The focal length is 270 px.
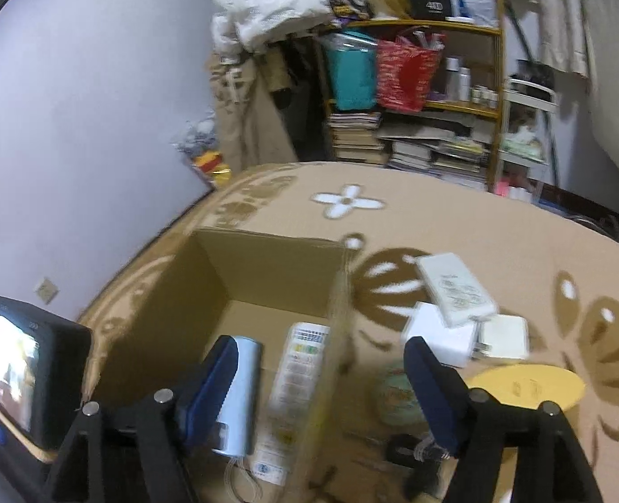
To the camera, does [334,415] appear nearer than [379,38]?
Yes

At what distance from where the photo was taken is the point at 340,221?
0.376 metres

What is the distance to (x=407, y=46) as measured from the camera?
64.8 centimetres

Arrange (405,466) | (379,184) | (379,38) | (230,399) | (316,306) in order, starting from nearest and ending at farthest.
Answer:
1. (405,466)
2. (230,399)
3. (316,306)
4. (379,184)
5. (379,38)

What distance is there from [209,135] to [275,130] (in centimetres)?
29.4

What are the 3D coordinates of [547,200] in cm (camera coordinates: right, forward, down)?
(115.0, 94.4, -27.3)

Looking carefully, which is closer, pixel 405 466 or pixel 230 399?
pixel 405 466

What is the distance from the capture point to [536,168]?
700mm

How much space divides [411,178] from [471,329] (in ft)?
1.037

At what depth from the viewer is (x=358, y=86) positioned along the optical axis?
0.857 meters

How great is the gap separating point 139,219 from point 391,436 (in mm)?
1236

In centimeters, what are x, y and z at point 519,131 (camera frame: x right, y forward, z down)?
(75.6, 71.8, -45.5)

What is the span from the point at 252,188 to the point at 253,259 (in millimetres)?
334

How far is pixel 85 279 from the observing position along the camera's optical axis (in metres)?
0.874

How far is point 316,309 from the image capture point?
10.36 inches

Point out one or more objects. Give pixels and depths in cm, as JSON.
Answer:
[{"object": "yellow oval lid", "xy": [529, 384], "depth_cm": 16.6}]

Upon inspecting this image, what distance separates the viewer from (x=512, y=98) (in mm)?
616

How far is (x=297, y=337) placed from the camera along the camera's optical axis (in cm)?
23.6
